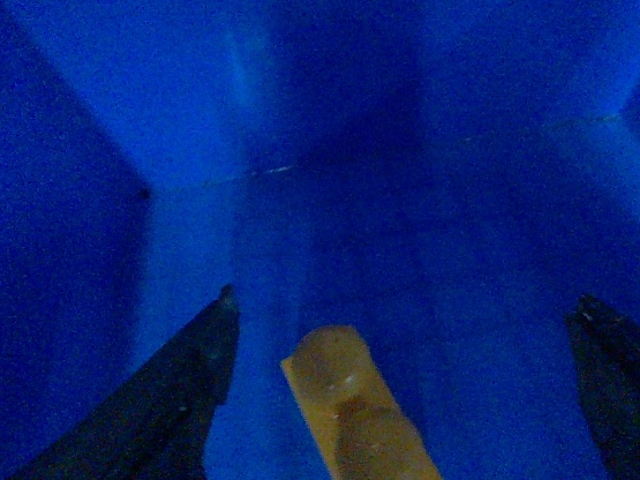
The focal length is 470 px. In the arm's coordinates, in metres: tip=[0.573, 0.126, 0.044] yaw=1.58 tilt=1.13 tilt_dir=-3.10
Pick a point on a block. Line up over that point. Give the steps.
Block: at (354, 412)
Going straight down, the gripper lands at: (403, 395)
Gap right in the picture ≈ -0.017 m
Gap up in the picture ≈ -0.007 m
Picture right, in the arm's axes = (cos(yaw), sin(yaw)) = (cos(1.58), sin(1.58)) = (-0.009, 1.000)
Picture up, in the arm's axes = (-sin(yaw), cos(yaw)) = (-1.000, -0.009)
Move = gap right × picture right + gap up × picture up = -0.017 × (-0.009, 1.000) + (-0.007) × (-1.000, -0.009) = (0.007, -0.017) m
New position = tip + move = (0.573, 0.126) + (0.007, -0.017) = (0.580, 0.109) m
Length of the move = √(0.007² + (-0.017)²) = 0.018 m
Lined up before the move (within 0.02 m)? 0.018 < 0.02, so yes
